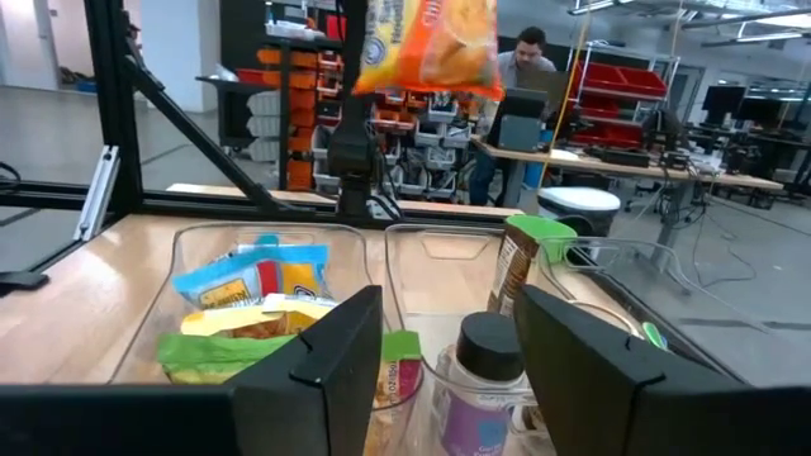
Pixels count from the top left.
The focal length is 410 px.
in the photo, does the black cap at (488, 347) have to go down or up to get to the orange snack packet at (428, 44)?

Up.

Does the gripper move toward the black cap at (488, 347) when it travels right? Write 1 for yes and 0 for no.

1

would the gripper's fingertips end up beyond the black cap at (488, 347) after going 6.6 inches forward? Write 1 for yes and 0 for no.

1

